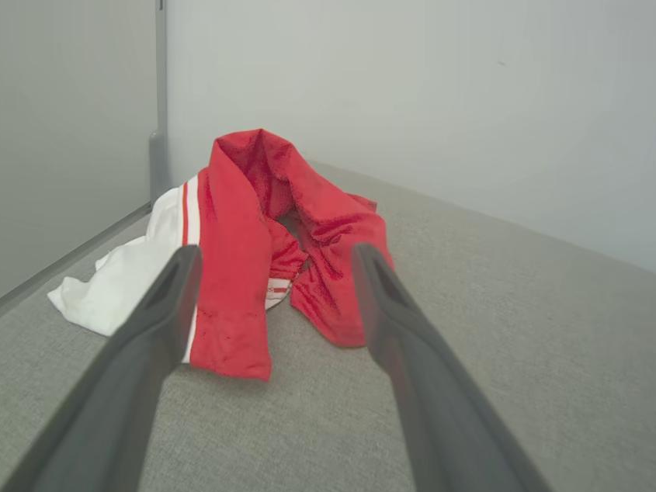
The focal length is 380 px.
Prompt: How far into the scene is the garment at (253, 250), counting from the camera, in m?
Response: Close to 0.244 m.

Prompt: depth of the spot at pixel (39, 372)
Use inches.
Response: It's 8.7 in away.

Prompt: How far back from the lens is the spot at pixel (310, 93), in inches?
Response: 26.6 in from the camera.

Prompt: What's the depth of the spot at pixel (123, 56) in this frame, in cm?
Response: I'd say 63.6 cm.

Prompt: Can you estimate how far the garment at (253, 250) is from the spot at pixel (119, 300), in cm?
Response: Best guess: 10.5 cm.

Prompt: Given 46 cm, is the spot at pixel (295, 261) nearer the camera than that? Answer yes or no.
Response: yes

